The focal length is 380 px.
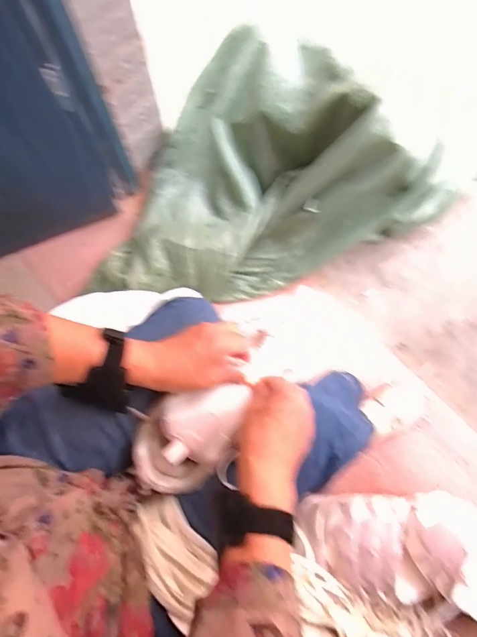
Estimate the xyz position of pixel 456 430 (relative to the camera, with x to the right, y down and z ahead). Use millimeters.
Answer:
(484, 248, 848)

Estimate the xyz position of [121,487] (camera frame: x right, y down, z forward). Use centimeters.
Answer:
(-12.2, 17.6, 39.8)

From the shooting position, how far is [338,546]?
0.659m

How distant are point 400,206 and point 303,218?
21.2 centimetres

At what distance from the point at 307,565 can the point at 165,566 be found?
0.351 m

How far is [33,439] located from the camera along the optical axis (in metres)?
0.396

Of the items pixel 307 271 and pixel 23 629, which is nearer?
pixel 23 629

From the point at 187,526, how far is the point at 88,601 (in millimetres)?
116

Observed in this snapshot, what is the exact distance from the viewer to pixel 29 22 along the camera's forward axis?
1.854 feet

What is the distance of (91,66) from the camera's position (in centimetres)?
72.6

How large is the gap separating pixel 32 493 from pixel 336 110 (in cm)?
82.6

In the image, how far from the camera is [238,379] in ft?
1.410

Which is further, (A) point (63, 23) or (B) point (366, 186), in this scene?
(B) point (366, 186)

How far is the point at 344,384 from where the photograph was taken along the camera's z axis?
25.72 inches

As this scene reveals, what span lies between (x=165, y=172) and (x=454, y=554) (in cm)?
101.9

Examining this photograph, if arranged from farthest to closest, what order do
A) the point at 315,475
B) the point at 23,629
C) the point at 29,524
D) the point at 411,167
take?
the point at 411,167 → the point at 315,475 → the point at 29,524 → the point at 23,629

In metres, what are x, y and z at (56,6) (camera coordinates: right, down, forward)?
(-0.283, -0.486, 0.595)

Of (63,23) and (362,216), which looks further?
(362,216)

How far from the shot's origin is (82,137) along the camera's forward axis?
2.596 ft

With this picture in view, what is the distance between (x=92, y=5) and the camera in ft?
2.132

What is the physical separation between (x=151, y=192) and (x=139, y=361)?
758mm

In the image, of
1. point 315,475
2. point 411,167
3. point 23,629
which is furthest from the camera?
point 411,167

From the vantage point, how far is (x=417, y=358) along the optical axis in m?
0.908
